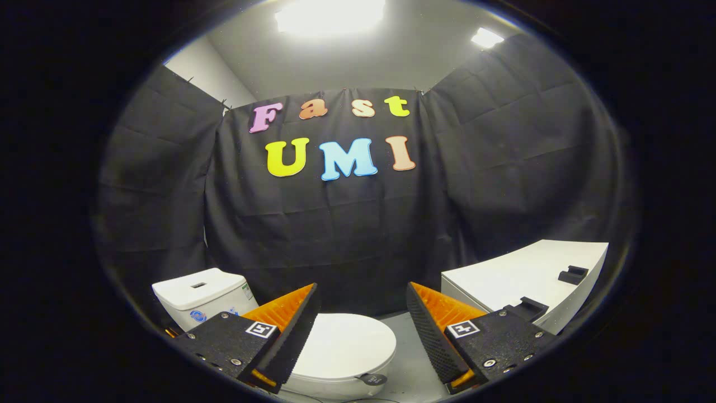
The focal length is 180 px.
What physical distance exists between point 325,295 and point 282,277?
31.7 centimetres

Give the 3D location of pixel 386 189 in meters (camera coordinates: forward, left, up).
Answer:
(1.221, -0.137, 0.151)

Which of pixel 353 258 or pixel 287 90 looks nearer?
pixel 353 258

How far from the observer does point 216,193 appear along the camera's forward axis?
983 mm

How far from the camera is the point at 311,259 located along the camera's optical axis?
1.073m

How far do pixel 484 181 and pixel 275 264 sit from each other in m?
1.435

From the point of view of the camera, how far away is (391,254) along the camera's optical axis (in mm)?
1181

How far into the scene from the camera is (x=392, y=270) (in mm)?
1177

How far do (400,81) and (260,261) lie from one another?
104.19 inches

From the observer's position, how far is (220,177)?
1.003 metres

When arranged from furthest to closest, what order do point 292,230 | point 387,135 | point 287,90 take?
point 287,90 → point 387,135 → point 292,230

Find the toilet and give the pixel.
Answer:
(340, 358)

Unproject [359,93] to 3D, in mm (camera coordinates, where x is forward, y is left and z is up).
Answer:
(1317, 57, 1174)

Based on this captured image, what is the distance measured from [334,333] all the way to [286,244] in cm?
78.3

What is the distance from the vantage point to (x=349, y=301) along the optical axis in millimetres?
1095

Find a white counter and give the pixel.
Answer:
(521,277)

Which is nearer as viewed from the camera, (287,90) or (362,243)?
(362,243)

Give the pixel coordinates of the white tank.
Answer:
(198, 297)

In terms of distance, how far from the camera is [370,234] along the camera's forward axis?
116.2 centimetres

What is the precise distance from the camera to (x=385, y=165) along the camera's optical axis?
124.2cm
